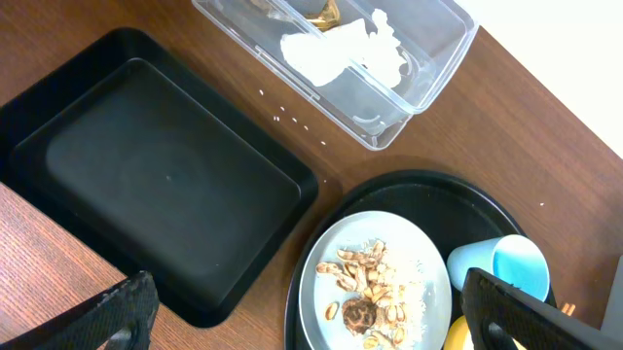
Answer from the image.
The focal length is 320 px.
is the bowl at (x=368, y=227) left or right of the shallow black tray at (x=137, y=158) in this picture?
right
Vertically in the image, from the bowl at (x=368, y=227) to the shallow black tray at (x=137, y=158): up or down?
up
